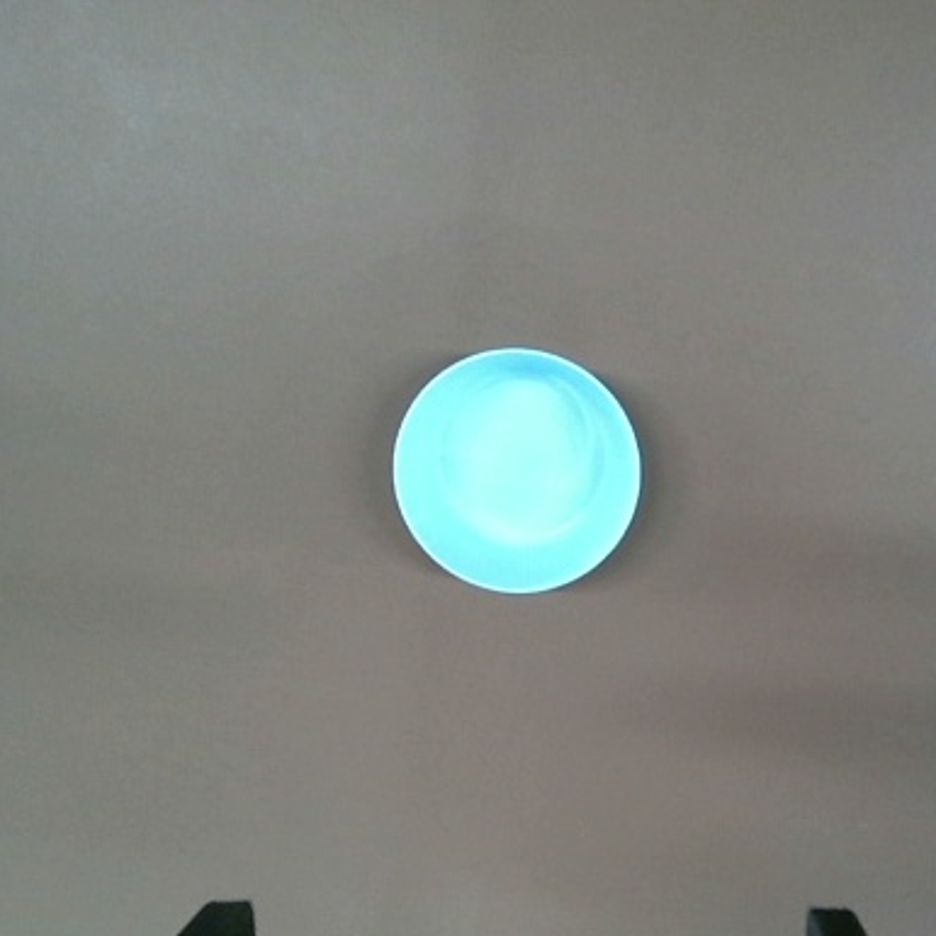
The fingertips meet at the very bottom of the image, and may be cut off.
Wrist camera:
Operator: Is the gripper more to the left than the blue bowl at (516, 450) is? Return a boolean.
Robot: false
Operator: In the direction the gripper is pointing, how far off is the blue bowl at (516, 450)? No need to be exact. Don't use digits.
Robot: thirty-four centimetres
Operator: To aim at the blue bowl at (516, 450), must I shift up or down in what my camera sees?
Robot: up
